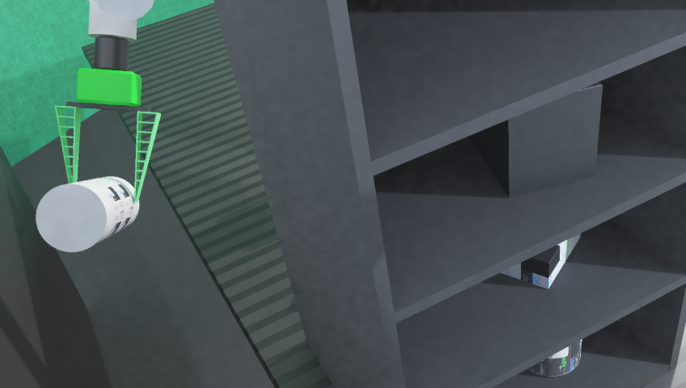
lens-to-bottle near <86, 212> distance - 77.3 centimetres
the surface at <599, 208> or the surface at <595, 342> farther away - the surface at <595, 342>
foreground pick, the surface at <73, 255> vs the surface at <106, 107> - the surface at <106, 107>
